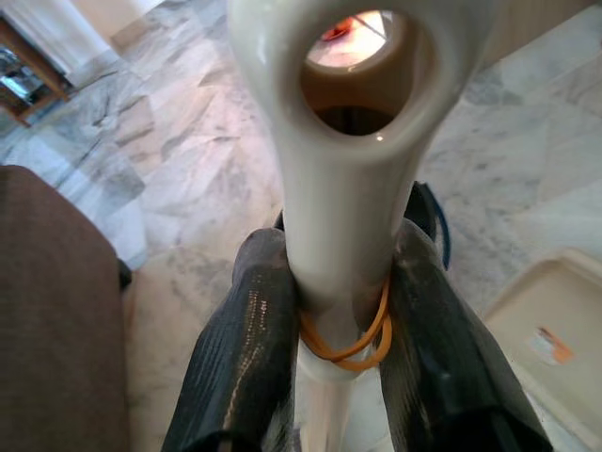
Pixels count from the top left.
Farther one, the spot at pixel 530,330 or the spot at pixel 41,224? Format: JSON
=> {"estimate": "spot at pixel 41,224"}
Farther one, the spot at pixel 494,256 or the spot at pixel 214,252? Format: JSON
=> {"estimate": "spot at pixel 214,252"}
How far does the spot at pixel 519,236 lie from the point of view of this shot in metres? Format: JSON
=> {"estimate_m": 0.815}
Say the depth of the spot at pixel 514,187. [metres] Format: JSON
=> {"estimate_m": 0.871}
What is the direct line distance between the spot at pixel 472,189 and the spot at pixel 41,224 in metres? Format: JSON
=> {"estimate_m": 0.997}
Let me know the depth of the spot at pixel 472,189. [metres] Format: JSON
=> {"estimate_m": 0.904}
